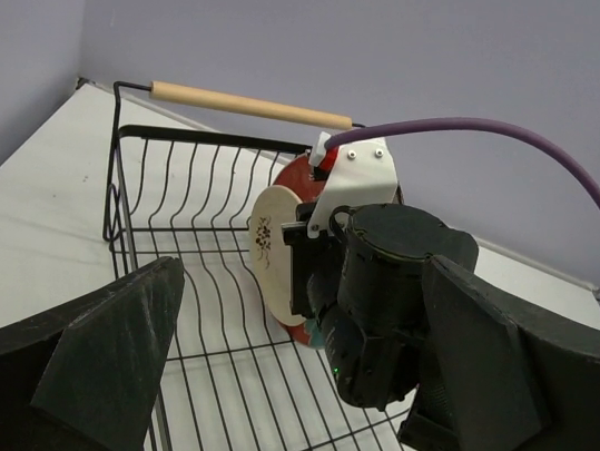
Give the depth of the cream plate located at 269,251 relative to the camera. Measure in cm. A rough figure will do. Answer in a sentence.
Seen from the camera, the cream plate located at 269,251 lies at a depth of 51 cm.

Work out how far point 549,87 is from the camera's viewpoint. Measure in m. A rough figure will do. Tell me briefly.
Point 549,87 is at a depth of 0.68 m.

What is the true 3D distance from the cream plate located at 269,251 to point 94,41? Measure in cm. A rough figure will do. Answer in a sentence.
The actual distance between the cream plate located at 269,251 and point 94,41 is close to 47 cm.

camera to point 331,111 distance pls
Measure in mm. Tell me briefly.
The camera sees point 331,111 at a depth of 740 mm.

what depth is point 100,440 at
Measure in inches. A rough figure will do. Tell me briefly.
Looking through the camera, point 100,440 is about 4 in away.

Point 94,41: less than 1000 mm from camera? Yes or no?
Yes

